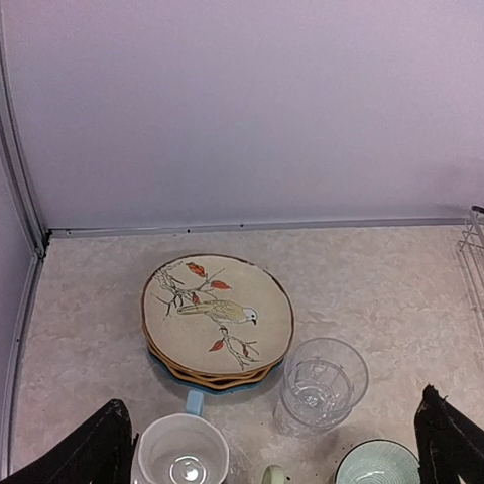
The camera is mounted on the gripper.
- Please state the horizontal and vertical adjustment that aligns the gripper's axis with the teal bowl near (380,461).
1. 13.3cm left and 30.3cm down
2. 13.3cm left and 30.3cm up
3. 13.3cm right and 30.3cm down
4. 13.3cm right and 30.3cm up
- 3
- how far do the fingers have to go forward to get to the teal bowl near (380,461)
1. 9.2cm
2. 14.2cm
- 2
